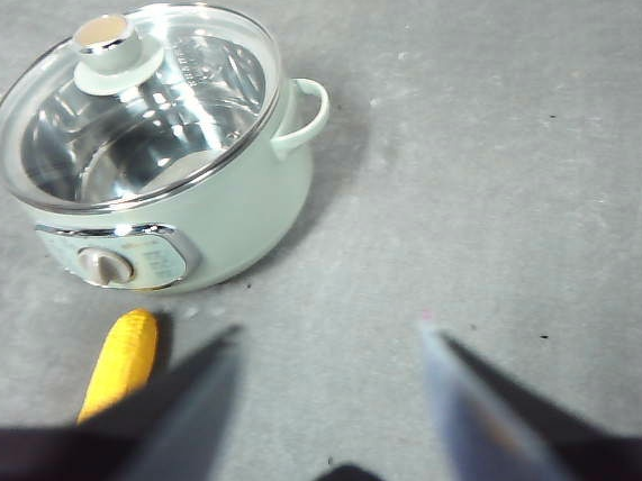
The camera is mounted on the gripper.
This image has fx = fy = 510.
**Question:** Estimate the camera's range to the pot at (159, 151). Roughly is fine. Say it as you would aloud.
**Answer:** twenty inches

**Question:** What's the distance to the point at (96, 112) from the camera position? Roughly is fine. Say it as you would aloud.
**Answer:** eighteen inches

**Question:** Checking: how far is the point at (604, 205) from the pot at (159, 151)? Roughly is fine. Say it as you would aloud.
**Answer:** sixteen inches

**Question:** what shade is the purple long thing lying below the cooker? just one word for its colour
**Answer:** yellow

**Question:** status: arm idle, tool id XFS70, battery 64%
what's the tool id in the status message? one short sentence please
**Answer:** the tool id is XFS70.

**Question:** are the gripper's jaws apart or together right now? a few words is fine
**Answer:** open, jaws apart

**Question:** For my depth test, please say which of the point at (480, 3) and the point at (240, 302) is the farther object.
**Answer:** the point at (480, 3)

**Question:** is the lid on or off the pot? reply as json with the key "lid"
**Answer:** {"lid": "on"}

